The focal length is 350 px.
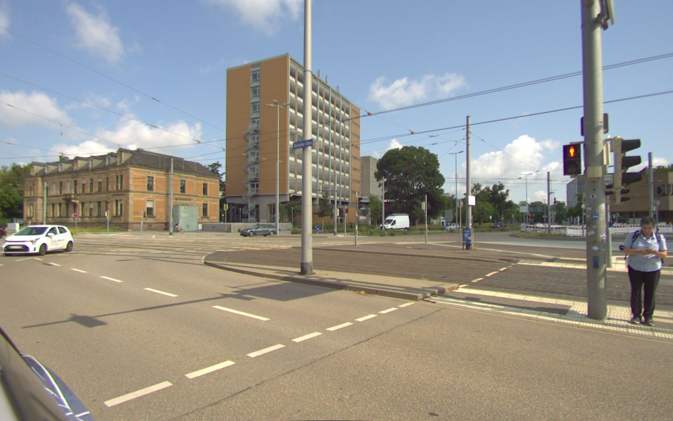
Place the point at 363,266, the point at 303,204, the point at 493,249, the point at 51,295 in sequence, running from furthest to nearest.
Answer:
the point at 303,204, the point at 493,249, the point at 363,266, the point at 51,295

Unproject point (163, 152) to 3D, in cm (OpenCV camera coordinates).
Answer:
(-3114, -1025, 6491)

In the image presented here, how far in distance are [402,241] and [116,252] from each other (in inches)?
797

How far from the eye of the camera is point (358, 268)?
1258 cm

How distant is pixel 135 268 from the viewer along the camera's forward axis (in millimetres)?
12029

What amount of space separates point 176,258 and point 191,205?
4310 cm

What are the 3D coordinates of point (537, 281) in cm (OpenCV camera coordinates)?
(595, 201, 1007)

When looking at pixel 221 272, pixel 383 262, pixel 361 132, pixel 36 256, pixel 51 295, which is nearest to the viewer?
pixel 51 295

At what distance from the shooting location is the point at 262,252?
19046mm

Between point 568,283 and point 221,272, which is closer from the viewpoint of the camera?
point 568,283

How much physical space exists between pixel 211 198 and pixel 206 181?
345 cm

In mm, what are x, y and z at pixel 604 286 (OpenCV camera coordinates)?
(7207, 1982, 9235)

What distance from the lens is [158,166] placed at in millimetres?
60357

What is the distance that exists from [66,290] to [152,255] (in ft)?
31.4

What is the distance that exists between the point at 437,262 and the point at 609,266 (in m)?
6.06

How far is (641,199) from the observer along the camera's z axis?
4744cm

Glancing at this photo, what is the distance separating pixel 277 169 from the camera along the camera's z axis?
77.8 m

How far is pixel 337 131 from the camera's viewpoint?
9240 millimetres

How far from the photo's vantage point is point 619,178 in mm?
50702

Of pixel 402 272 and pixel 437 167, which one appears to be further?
pixel 437 167

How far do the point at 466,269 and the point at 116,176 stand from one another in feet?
205

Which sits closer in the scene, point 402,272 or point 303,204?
point 402,272

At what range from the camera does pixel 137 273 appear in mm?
10920
